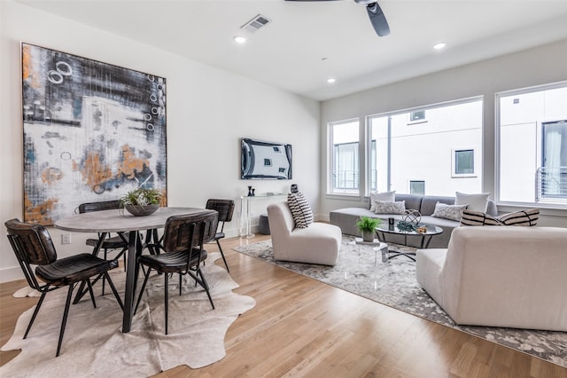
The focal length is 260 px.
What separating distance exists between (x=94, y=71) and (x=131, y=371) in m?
3.42

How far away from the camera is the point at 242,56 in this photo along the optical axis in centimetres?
404

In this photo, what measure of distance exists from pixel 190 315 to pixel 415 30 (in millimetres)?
4120

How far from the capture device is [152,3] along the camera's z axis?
110 inches

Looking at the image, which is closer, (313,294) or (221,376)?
(221,376)

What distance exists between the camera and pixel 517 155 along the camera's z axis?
13.4 ft

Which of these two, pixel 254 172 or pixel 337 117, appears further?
pixel 337 117

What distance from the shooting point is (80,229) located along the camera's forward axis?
1760mm

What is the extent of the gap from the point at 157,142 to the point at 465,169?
569 centimetres

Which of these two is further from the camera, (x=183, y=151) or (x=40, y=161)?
(x=183, y=151)

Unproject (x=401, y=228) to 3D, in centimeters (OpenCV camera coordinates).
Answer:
(150, 50, 326)

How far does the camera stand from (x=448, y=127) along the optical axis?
16.5 feet

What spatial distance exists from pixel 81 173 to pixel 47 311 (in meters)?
1.64

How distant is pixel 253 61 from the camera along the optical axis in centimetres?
423

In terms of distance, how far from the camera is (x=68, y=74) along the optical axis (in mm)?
3045

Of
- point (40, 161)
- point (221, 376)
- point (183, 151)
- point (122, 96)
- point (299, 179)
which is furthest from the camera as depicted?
point (299, 179)

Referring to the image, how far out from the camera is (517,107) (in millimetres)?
4133

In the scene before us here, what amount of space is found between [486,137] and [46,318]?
19.6ft

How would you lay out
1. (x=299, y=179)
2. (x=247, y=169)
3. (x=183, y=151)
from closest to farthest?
(x=183, y=151), (x=247, y=169), (x=299, y=179)

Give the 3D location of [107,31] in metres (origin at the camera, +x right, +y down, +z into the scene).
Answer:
(-2.28, -2.04, 3.35)

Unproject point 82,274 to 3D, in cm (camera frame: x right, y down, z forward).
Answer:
(-139, 59, 178)

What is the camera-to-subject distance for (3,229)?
2.72 m

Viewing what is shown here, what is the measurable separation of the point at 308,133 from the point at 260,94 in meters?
1.66
